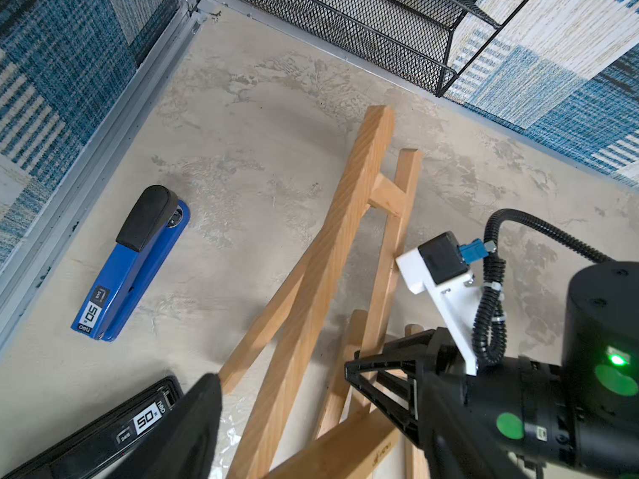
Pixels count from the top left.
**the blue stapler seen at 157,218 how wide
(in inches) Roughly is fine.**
2 in

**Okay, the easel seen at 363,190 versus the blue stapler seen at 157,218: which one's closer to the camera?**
The easel

